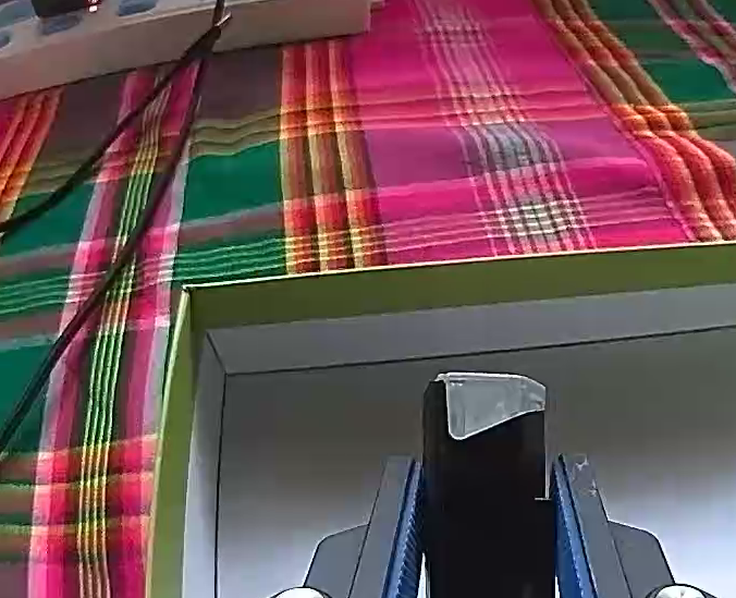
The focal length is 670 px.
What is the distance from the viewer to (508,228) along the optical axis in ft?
0.664

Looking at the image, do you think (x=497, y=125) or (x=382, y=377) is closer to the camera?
(x=382, y=377)

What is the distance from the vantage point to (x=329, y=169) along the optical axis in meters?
0.223

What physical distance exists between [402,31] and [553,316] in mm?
187

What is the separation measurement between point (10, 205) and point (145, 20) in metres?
0.105

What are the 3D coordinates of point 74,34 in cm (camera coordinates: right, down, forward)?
(-14.3, -12.2, 27.9)

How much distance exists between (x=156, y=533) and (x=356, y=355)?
0.238 ft

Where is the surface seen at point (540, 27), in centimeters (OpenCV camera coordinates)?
(7.8, -12.9, 29.1)

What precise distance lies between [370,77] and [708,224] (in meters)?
0.147

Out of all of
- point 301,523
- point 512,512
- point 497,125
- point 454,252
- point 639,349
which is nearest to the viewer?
point 512,512

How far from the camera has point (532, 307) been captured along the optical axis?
0.158 m

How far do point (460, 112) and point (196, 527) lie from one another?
0.179 m

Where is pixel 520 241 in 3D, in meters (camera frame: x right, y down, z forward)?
(0.046, -0.018, 0.199)

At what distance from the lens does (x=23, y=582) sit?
0.142 m

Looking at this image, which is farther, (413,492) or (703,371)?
(703,371)

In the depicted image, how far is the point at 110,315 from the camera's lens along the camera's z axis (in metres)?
0.195

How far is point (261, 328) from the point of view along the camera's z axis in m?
0.160

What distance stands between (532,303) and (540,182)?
0.071 m

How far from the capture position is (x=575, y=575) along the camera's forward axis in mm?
82

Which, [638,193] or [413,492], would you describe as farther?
[638,193]

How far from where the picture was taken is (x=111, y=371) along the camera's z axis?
18.1 cm

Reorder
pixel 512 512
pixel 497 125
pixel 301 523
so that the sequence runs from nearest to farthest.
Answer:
1. pixel 512 512
2. pixel 301 523
3. pixel 497 125

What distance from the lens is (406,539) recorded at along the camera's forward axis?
0.095 m
